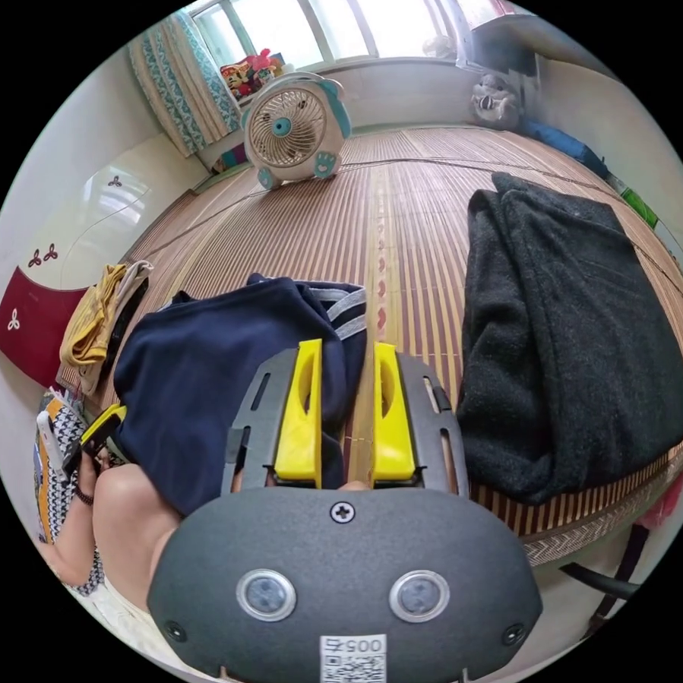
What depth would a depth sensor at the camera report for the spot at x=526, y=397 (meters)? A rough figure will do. 0.12 m
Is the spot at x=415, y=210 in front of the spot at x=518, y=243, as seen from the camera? no
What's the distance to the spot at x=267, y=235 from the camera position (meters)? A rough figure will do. 0.39 m
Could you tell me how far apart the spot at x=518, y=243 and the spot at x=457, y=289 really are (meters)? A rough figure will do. 0.09 m
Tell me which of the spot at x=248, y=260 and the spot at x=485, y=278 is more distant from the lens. the spot at x=248, y=260
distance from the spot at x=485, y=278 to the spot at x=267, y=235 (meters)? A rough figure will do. 0.40 m
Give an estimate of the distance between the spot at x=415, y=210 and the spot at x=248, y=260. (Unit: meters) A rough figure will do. 0.31 m
